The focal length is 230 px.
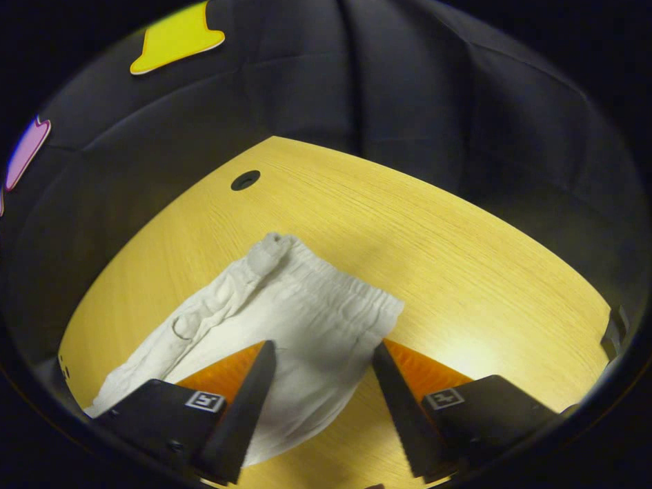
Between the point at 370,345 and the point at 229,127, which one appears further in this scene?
the point at 229,127

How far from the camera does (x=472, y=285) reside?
5.51 inches

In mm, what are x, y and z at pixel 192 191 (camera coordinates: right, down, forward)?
(-255, -118, 359)

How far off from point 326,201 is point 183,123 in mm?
319

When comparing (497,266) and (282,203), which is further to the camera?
(282,203)

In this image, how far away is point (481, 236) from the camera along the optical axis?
0.164 metres

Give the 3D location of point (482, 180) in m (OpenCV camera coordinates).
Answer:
(0.347, -0.162, 0.381)

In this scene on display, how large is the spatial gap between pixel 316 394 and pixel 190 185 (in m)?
0.460

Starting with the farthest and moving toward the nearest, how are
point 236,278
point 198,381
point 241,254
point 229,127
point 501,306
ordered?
1. point 229,127
2. point 241,254
3. point 236,278
4. point 501,306
5. point 198,381

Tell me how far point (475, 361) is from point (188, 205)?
1.444 ft

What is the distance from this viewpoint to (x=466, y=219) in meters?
0.179

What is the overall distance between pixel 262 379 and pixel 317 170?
0.282 m

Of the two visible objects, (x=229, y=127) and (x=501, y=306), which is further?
(x=229, y=127)

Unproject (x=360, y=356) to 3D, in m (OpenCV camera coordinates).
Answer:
(0.022, 0.080, 0.122)

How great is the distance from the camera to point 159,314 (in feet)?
0.618

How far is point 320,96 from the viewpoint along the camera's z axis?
1.330 feet

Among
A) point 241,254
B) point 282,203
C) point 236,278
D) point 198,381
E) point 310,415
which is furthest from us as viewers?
point 282,203

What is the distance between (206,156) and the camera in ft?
1.203

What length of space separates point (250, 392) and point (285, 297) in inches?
3.70

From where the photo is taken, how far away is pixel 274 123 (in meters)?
0.423

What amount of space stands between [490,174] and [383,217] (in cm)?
36.7

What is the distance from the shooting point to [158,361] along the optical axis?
124 mm

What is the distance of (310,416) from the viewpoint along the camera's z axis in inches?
3.79
